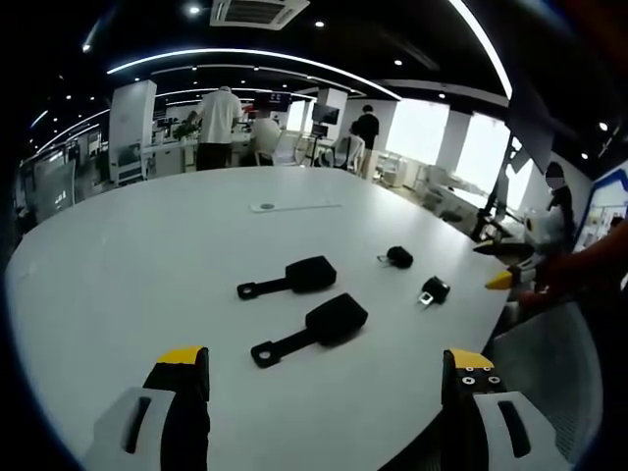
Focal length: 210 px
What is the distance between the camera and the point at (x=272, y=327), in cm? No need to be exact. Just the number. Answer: 26
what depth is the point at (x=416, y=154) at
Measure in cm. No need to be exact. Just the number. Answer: 421
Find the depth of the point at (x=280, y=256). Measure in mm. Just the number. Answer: 398
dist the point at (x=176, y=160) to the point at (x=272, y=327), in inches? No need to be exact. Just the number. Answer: 126
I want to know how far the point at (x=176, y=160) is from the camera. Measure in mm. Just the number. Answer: 2246
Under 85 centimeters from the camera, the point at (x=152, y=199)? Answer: yes
